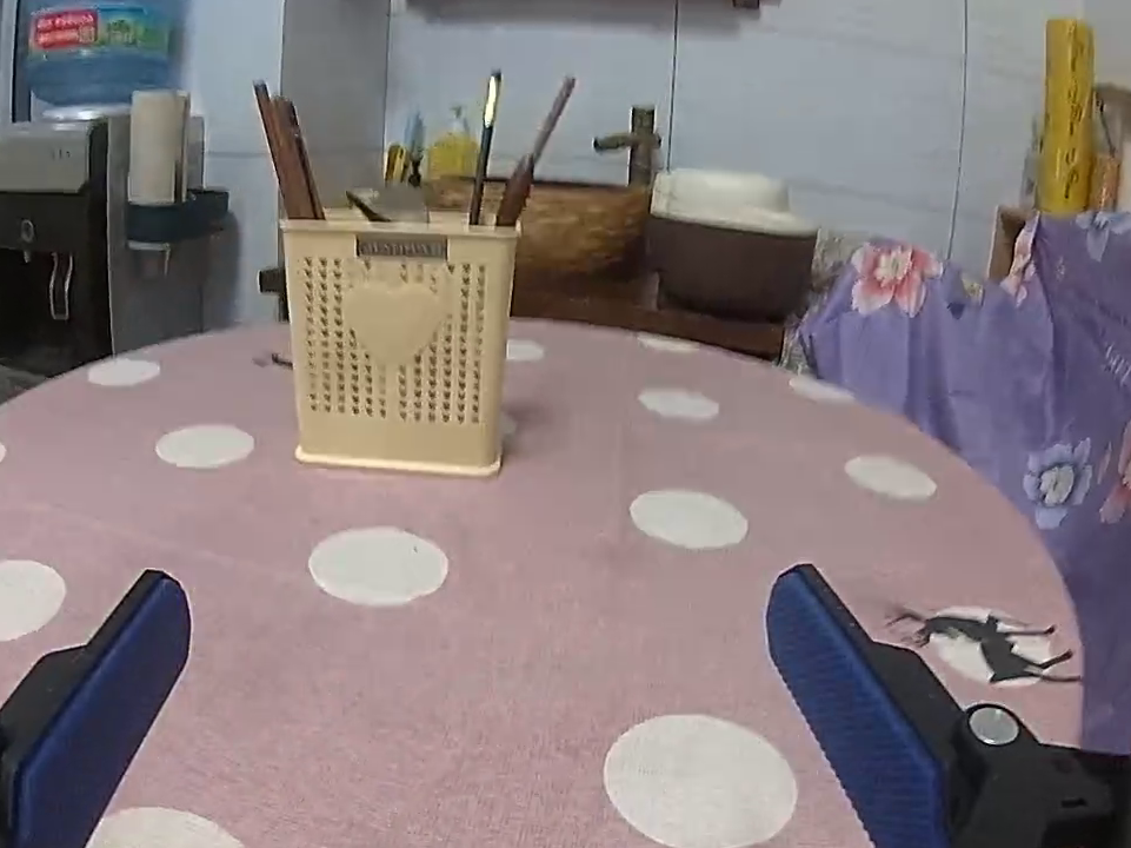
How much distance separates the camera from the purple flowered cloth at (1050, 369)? About 81.7 cm.
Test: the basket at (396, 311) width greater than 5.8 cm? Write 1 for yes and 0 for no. 1
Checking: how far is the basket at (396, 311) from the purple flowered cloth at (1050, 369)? Close to 97.1 cm.
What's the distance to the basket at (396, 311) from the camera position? It's 42.6 cm away.
